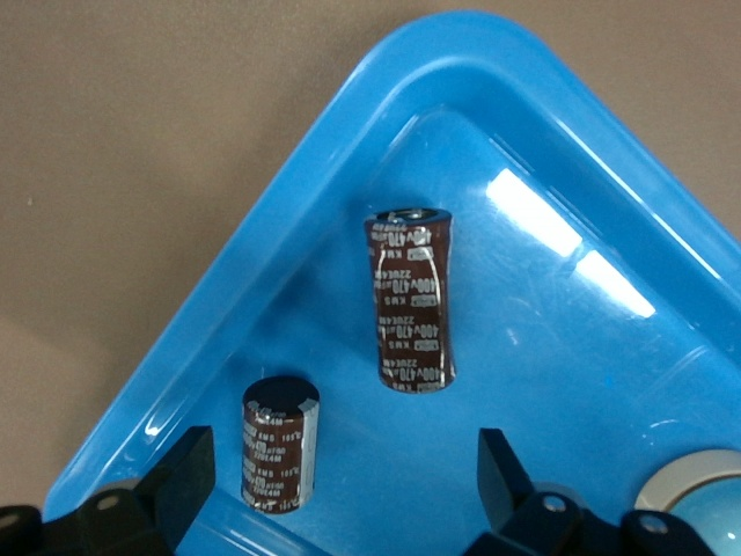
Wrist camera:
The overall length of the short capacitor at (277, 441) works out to 5 cm.
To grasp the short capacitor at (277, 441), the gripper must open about 3 cm.
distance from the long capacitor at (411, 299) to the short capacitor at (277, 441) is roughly 7 cm
